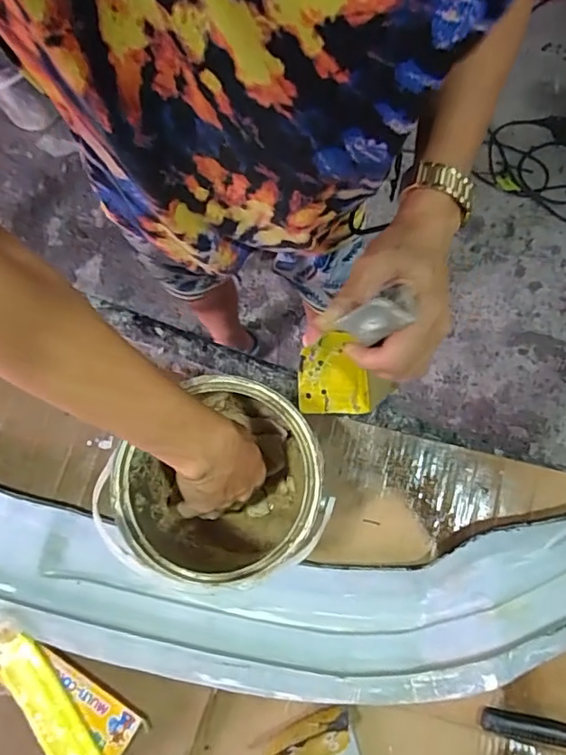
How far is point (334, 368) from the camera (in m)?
0.612
